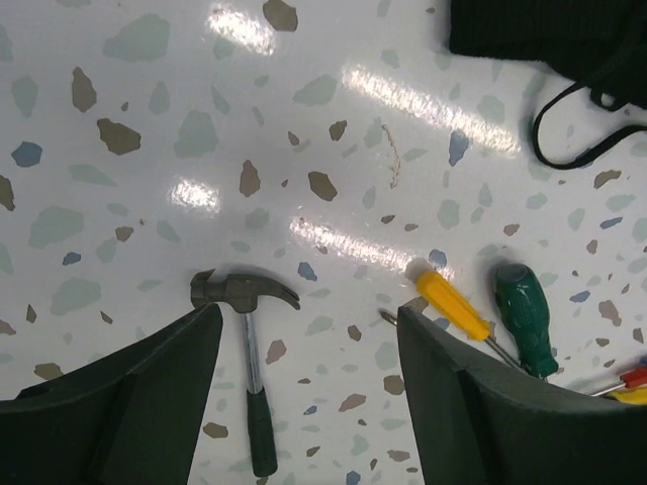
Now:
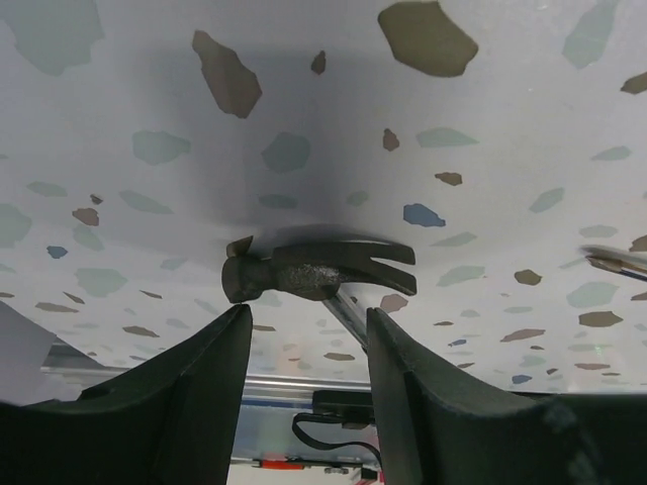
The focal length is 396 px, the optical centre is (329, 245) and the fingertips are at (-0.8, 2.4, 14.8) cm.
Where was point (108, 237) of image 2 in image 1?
[122, 253]
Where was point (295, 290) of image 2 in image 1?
[234, 303]
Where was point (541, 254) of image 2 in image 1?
[360, 312]
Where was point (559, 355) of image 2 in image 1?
[376, 433]
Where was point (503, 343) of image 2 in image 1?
[341, 413]
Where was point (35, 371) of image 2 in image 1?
out of view
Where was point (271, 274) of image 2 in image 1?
[223, 291]
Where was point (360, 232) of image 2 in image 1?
[276, 275]
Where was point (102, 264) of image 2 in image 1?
[96, 276]
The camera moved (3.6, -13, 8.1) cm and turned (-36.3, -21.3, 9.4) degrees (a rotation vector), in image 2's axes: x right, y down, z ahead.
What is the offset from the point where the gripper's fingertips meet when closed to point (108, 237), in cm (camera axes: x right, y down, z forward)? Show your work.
In image 1: (122, 253)
Lens distortion: small
With the camera's turn undone = (122, 253) rotated by (36.3, 21.3, -9.4) degrees = (251, 9)
Parallax in y = 9 - 237 = -228 px
Pixels from centre = 9 - 245 = -236 px
Depth = (focal length * move down - pixels from centre * move ahead) / parallax = (396 * (-13) - (-236) * 8.1) / (-228) = (-5148 - (-1911.6)) / (-228) = -3236.4 / (-228) = 14.2 cm
Right of the camera = (x - centre x) * depth / focal length = (108 - 329) * 14.2 / 396 = -7.9 cm
Down from the camera = (y - centre y) * depth / focal length = (237 - 245) * 14.2 / 396 = -0.3 cm
Offset = (right, down, depth) - fingertips = (-7.9, -0.3, 14.2) - (-0.8, 2.4, 14.8) = (-7.1, -2.7, -0.6) cm
Is that point where the fingertips would close? no
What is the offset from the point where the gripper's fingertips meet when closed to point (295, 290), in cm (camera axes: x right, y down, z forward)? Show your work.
In image 1: (234, 303)
Lens distortion: small
With the camera's turn undone = (234, 303) rotated by (36.3, 21.3, -9.4) degrees = (375, 38)
Parallax in y = 38 - 290 = -252 px
Pixels from centre = 38 - 245 = -207 px
Depth = (focal length * move down - pixels from centre * move ahead) / parallax = (396 * (-13) - (-207) * 8.1) / (-252) = (-5148 - (-1676.7)) / (-252) = -3471.3 / (-252) = 13.8 cm
Right of the camera = (x - centre x) * depth / focal length = (295 - 329) * 13.8 / 396 = -1.2 cm
Down from the camera = (y - centre y) * depth / focal length = (290 - 245) * 13.8 / 396 = 1.6 cm
Offset = (right, down, depth) - fingertips = (-1.2, 1.6, 13.8) - (-0.8, 2.4, 14.8) = (-0.4, -0.8, -1.0) cm
Is that point where the fingertips would close? maybe
